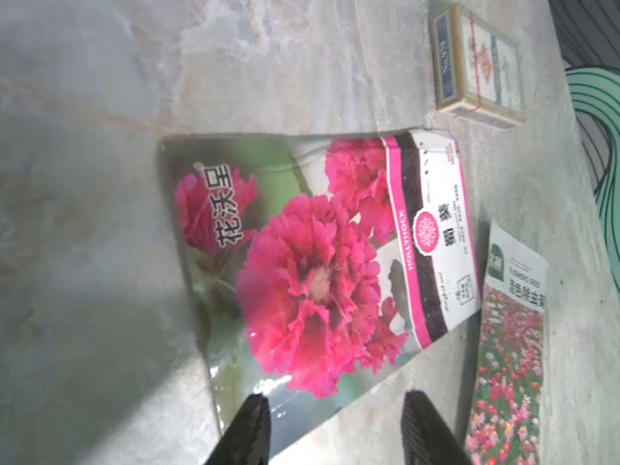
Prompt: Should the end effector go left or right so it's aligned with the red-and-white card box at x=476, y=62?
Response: Right

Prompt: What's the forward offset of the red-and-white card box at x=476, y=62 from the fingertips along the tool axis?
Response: 6.7 in

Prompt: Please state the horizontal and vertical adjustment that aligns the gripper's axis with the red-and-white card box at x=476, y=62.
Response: 3.6 in right, 2.9 in up

